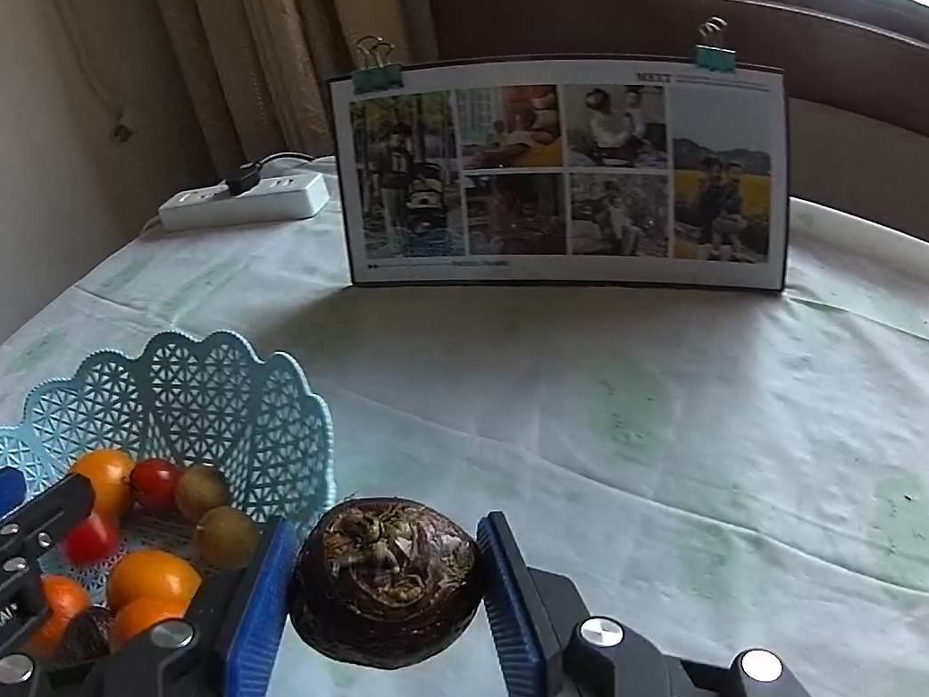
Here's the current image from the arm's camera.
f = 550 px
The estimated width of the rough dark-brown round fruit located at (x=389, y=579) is 3.8 cm.
